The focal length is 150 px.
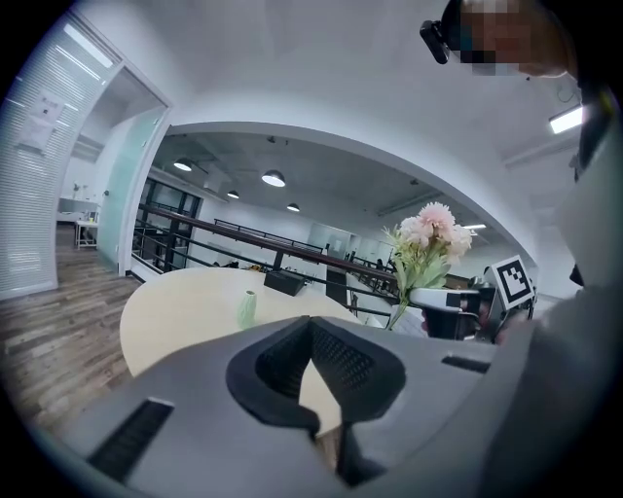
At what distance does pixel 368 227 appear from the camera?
5.612 meters

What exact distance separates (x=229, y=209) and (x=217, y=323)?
6.603 m

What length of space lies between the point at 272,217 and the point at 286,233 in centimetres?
92.7

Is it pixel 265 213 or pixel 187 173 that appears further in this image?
pixel 265 213

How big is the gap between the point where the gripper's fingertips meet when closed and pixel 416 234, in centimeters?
19.9

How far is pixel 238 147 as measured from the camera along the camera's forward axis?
344.7 centimetres

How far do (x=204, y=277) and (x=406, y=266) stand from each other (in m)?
0.860

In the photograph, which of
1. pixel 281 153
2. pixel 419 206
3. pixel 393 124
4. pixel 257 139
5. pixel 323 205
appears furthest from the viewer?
pixel 323 205

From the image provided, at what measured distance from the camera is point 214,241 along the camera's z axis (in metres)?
5.800

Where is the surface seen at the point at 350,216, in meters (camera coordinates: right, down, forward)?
(1.542, -1.234, 5.586)

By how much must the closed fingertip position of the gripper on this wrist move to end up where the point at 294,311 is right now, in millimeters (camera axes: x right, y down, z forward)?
(-87, 242, 532)

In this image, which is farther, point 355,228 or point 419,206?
point 355,228

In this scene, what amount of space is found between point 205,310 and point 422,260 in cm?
63.3

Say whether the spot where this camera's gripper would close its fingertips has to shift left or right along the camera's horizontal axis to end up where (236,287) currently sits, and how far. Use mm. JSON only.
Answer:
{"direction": "left", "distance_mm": 398}

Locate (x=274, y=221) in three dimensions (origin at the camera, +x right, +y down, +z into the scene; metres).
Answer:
(-1.555, -1.101, 5.928)

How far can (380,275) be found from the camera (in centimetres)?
130.9

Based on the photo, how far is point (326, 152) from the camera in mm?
3133

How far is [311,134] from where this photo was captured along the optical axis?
131.1 cm

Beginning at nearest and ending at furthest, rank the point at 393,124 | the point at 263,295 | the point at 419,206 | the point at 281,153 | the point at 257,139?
the point at 263,295 → the point at 393,124 → the point at 257,139 → the point at 281,153 → the point at 419,206

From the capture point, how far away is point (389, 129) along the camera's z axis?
4.088 feet

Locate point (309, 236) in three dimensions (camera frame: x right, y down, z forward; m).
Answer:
(-0.104, -0.452, 6.017)

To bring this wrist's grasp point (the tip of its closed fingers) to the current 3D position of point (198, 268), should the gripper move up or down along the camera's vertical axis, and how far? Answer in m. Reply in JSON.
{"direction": "down", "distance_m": 0.072}

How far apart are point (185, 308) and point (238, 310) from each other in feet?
0.646

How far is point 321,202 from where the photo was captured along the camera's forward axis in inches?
217.81

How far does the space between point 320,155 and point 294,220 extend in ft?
10.089

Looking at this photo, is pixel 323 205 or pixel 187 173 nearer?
pixel 187 173

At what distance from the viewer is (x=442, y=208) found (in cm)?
18.7
